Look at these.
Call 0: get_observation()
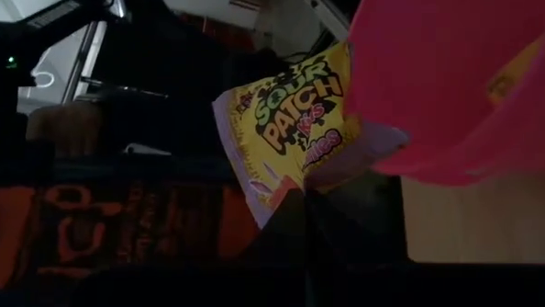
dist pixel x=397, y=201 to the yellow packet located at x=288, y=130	26.0 cm
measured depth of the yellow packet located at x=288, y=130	11.0 cm
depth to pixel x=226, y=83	56.9 cm
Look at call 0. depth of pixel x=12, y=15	291.6 cm
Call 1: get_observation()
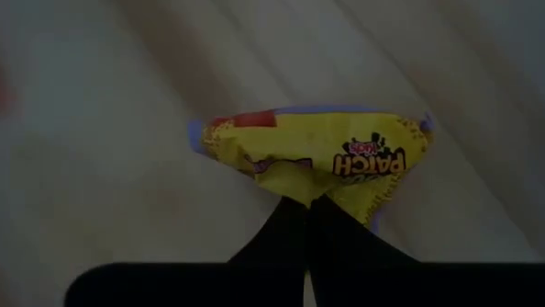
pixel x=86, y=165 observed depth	17.9 cm
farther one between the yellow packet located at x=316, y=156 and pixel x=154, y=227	Pixel x=154, y=227
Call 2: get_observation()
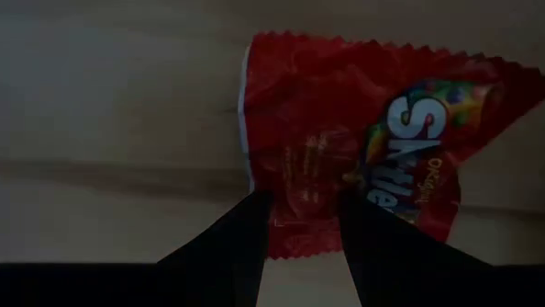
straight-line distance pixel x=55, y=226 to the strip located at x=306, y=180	8.8 cm
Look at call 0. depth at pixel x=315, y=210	8.5 cm
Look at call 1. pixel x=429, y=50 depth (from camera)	10.3 cm
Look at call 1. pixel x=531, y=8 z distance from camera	9.1 cm
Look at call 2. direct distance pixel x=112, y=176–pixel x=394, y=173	9.1 cm
